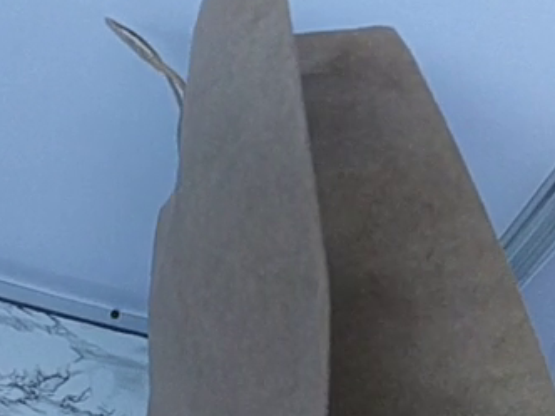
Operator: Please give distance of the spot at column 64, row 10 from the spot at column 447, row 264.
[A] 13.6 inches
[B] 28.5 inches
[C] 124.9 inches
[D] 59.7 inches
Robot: A
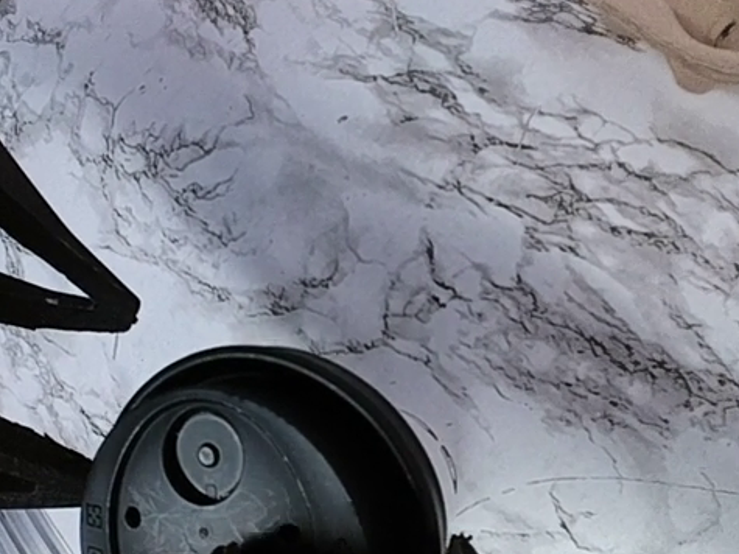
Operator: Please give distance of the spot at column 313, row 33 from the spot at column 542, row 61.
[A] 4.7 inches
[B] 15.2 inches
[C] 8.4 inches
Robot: A
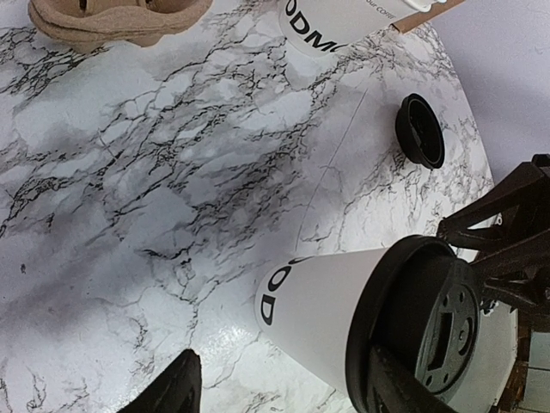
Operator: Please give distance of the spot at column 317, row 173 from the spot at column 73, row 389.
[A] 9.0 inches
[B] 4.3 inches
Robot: A
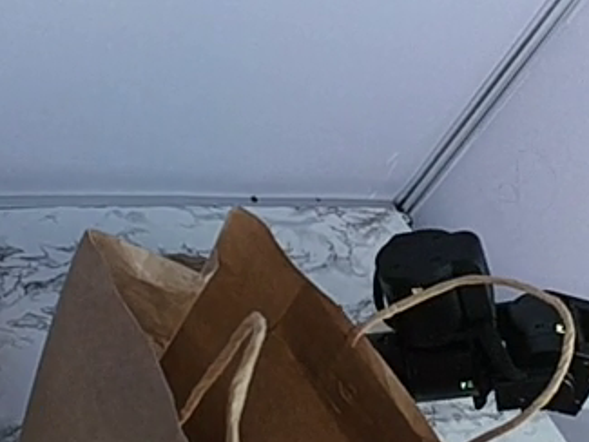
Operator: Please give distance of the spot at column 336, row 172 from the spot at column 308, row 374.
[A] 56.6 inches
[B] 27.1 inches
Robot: B
